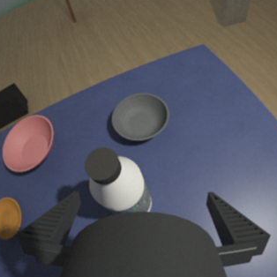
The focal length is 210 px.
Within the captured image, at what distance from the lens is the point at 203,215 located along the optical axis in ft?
0.945

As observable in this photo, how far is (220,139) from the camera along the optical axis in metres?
0.343

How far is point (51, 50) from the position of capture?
6.667ft

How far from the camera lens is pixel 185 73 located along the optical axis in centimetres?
42.8

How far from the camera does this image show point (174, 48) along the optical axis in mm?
1750

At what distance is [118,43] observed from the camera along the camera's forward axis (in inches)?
74.43

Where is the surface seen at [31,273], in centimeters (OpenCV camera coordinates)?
(-17.8, 22.0, 27.2)

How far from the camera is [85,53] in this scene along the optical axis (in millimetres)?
1891

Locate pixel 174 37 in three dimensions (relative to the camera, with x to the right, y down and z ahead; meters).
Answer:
(0.329, -0.947, 1.832)

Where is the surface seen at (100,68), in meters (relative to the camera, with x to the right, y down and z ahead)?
(-0.323, -0.597, 1.741)

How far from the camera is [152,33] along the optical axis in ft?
6.269

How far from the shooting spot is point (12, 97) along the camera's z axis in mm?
1419
